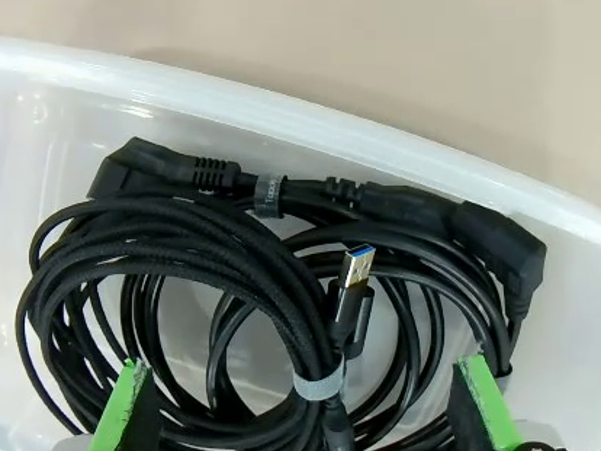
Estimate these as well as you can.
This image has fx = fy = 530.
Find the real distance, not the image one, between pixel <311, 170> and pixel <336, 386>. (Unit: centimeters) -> Just about 10.1 centimeters.
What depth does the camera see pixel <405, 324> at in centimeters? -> Estimated at 23.5 centimeters.
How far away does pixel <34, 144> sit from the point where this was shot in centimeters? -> 26.3 centimeters or so.
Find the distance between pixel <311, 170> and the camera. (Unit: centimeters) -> It's 25.0 centimeters away.
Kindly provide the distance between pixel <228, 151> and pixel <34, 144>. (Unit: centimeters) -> Best guess: 11.3 centimeters.
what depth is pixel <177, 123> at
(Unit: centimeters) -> Looks like 25.3 centimeters.
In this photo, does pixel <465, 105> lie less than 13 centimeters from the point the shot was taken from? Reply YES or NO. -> NO
